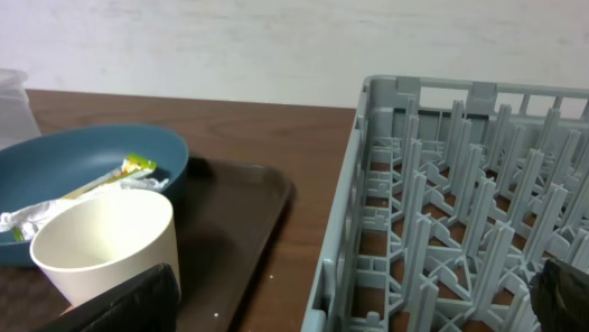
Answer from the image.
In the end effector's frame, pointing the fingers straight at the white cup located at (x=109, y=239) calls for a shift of 171 mm left and 85 mm down.
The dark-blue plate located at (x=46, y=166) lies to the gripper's left.
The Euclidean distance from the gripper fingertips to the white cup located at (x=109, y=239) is 234 mm.
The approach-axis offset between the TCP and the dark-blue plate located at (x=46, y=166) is 275 mm.
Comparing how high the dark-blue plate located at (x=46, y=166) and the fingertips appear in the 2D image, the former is higher.
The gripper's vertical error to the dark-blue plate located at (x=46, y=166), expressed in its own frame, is 95 mm down.
